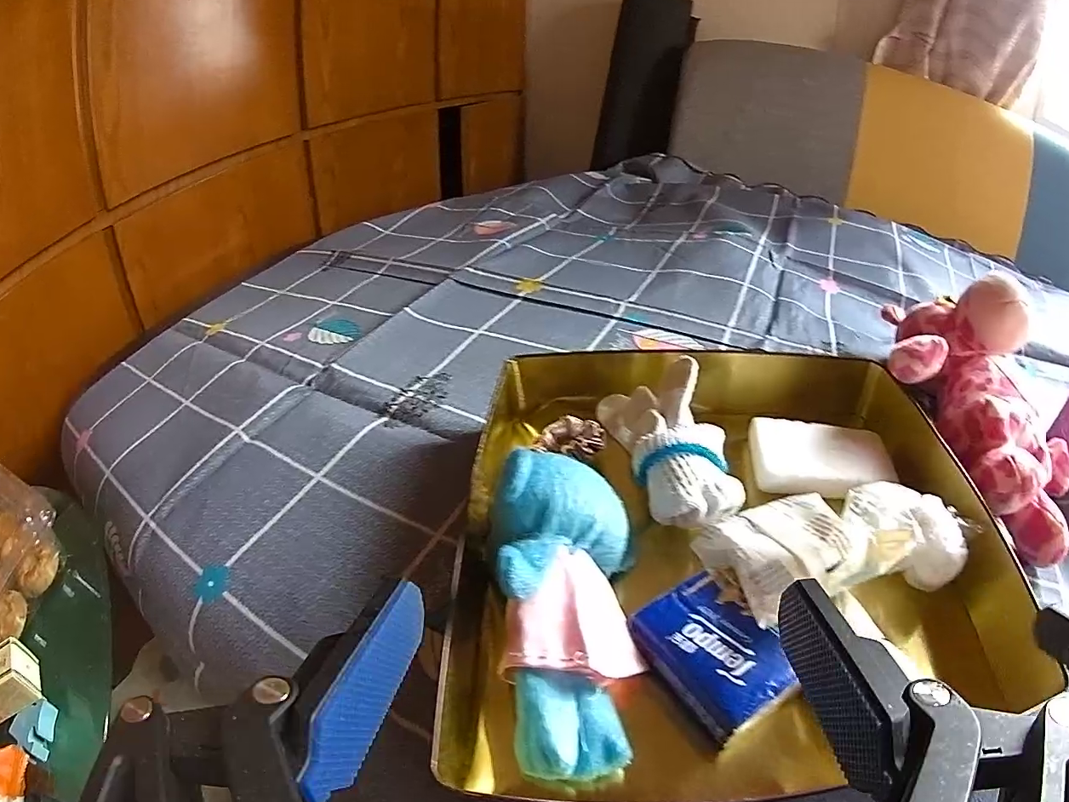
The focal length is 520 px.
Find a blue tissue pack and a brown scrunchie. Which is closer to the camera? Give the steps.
Blue tissue pack: pixel (713, 652), depth ≈ 20.6 cm
Brown scrunchie: pixel (573, 432), depth ≈ 32.1 cm
Depths: 20.6 < 32.1
Answer: blue tissue pack
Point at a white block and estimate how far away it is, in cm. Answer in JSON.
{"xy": [820, 449], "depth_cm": 31.2}
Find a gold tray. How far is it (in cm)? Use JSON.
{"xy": [937, 466], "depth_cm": 27.8}
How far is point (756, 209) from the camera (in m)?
0.78
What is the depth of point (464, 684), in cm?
19.4
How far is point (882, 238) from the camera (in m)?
0.68
